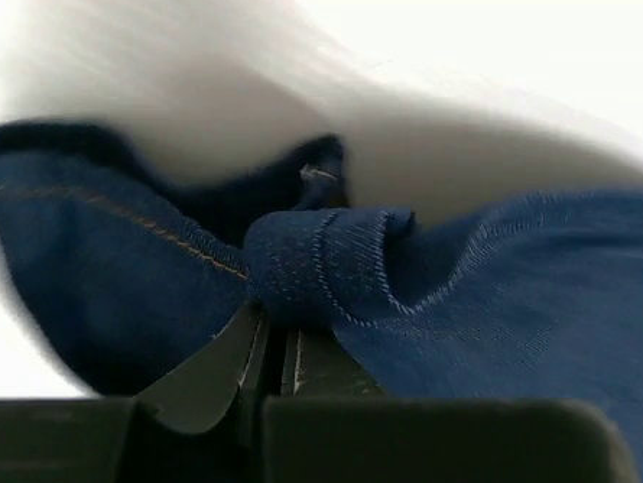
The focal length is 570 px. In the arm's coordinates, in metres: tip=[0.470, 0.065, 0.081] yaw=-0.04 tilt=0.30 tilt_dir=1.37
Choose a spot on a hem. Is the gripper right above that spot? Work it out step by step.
Hem: pixel (325, 268)
Going straight down, the gripper lands at: (284, 202)
Gap right in the image ≈ 0.009 m
Gap up in the image ≈ 0.023 m, after correcting for the viewing angle (in raw pixels, the point is below the landing spot)
Image right, in the arm's axes = (cos(yaw), sin(yaw)) = (cos(-0.04), sin(-0.04)) = (0.999, -0.040)
Image up, in the arm's axes = (-sin(yaw), cos(yaw)) = (0.040, 0.999)
Move = gap right × image right + gap up × image up = 0.009 × (0.999, -0.040) + 0.023 × (0.040, 0.999) = (0.010, 0.023) m
Target = tip + move = (0.470, 0.065) + (0.010, 0.023) = (0.480, 0.088) m
Distance to move = √(0.010² + 0.023²) = 0.025 m
Lined up (within 0.02 m)? 0.025 ≥ 0.02, so no
